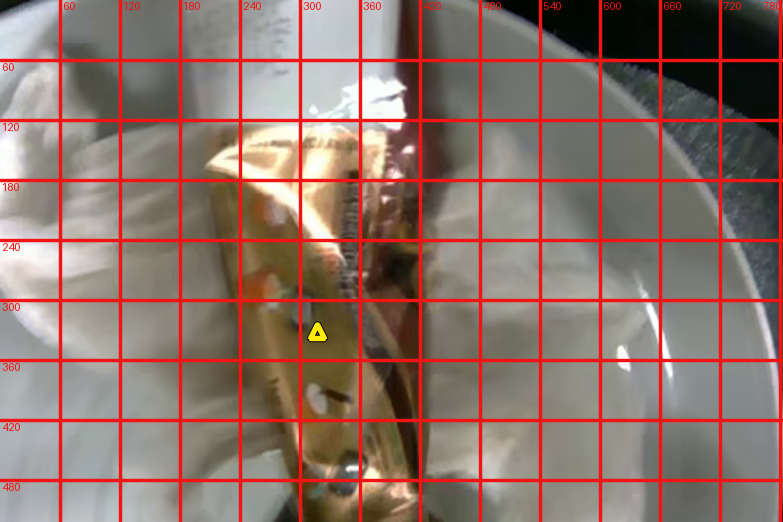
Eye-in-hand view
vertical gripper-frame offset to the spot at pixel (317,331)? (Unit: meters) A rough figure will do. up by 0.03 metres
